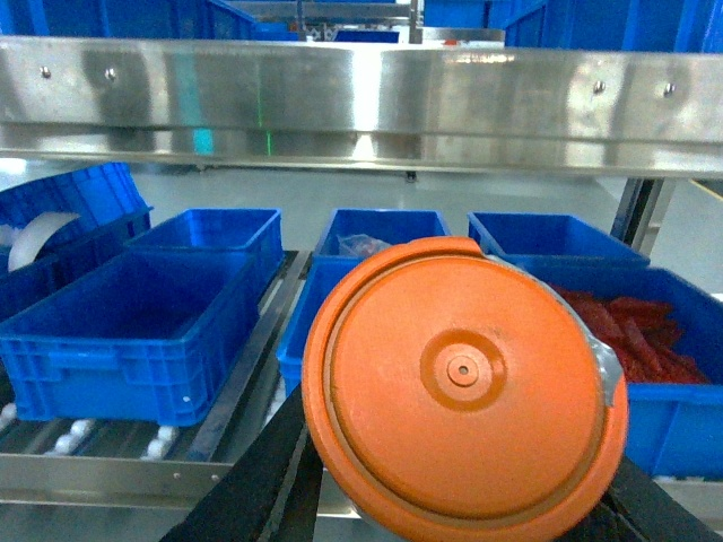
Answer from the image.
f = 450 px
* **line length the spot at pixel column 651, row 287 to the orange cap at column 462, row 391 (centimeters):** 114.6
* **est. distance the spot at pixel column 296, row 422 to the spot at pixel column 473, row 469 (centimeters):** 2.8
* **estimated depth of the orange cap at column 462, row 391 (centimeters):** 6.6
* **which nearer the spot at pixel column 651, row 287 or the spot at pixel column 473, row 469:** spot at pixel column 473, row 469
